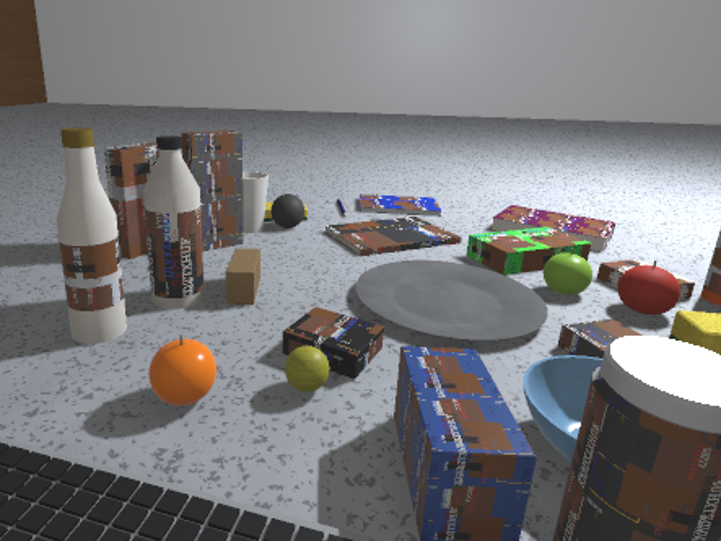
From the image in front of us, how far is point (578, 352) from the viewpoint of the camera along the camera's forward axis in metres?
0.580

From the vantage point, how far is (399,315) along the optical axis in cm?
62.3

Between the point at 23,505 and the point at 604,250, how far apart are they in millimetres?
938

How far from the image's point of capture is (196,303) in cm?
62.9

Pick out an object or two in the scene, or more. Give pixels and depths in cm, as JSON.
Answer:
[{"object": "book", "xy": [399, 206], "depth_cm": 112.1}, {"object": "box", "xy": [217, 184], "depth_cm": 78.5}]

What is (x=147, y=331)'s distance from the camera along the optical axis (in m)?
0.556

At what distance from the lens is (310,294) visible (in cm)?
68.6

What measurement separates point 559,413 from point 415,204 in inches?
28.59

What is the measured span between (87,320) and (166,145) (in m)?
0.218

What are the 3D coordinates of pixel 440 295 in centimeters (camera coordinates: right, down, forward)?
(10.7, 3.4, 70.4)

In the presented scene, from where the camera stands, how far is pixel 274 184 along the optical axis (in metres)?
1.314

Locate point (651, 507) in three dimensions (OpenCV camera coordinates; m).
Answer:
(0.143, 0.117, 0.276)

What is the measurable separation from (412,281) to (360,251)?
0.432 feet

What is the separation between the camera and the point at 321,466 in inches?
15.57

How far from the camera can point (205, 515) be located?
322 mm
